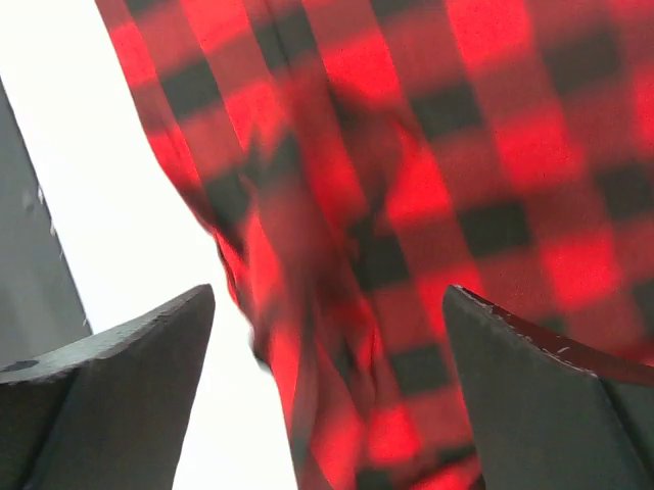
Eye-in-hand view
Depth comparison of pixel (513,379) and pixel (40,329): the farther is pixel (40,329).
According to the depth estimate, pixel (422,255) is 26.6 centimetres from the camera.
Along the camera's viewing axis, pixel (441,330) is 27.1 centimetres out.
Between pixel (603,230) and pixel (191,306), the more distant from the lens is pixel (603,230).
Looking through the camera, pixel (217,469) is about 33.0 centimetres away.
